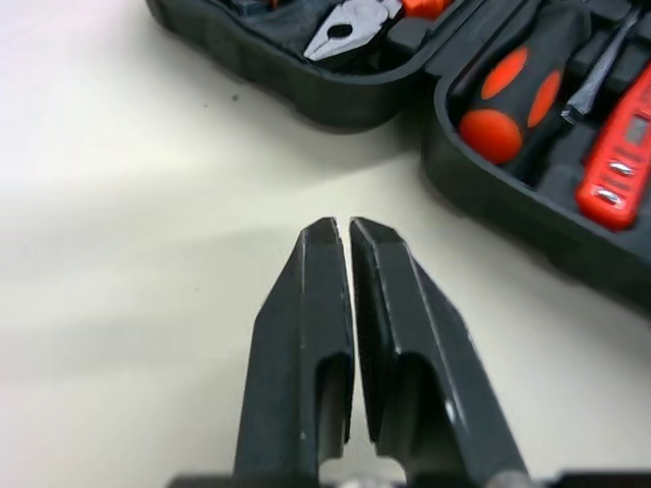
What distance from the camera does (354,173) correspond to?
6.28 inches

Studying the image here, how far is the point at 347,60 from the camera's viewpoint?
0.165m

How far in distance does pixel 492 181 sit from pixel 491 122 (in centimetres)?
2.7

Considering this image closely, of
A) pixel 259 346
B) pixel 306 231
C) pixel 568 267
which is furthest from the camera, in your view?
pixel 568 267

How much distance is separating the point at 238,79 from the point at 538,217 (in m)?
0.138

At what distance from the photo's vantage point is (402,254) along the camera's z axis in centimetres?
7.4

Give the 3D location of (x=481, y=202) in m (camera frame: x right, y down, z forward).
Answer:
(0.055, -0.014, 0.144)

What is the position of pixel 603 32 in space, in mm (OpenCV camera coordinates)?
(126, -95, 182)

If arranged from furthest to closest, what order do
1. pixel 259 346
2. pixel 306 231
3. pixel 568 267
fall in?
1. pixel 568 267
2. pixel 306 231
3. pixel 259 346

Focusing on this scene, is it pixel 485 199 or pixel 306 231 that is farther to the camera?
pixel 485 199

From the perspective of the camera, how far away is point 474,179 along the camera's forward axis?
140mm

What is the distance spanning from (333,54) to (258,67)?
0.033m

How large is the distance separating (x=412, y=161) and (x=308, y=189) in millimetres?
46

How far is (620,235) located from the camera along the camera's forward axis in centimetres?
13.1

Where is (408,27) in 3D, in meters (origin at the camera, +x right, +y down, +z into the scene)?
(0.034, -0.090, 0.168)

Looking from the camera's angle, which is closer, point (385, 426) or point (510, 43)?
point (385, 426)

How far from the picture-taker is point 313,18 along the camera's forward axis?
0.170 m

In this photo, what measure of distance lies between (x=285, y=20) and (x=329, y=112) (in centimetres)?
4.7

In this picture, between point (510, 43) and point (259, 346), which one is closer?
point (259, 346)

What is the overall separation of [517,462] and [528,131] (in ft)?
0.430

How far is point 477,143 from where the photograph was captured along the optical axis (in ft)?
0.488

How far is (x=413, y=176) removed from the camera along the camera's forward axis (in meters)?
0.162

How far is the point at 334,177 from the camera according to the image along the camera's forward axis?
0.158 meters
